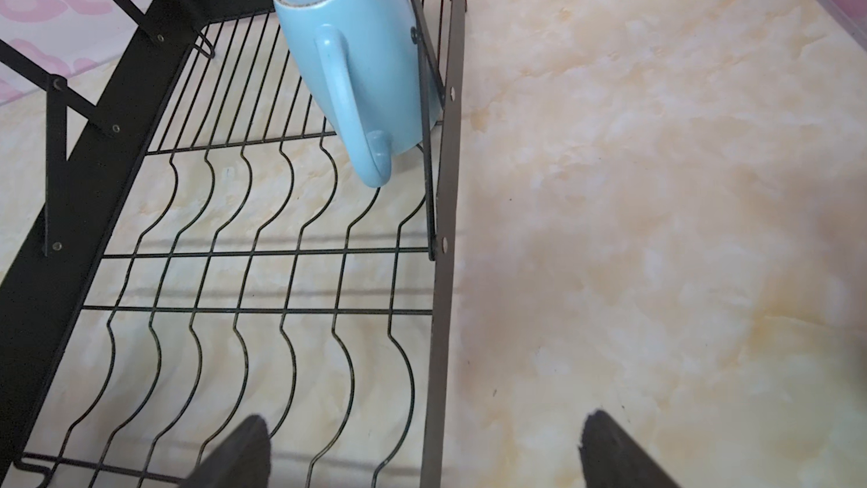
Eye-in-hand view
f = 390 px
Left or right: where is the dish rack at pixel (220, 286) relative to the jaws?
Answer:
left
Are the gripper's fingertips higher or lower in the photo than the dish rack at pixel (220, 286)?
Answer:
lower
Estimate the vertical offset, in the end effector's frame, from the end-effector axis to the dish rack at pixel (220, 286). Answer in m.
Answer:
down: 0.076 m
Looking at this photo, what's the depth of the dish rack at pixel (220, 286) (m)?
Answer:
about 0.273 m
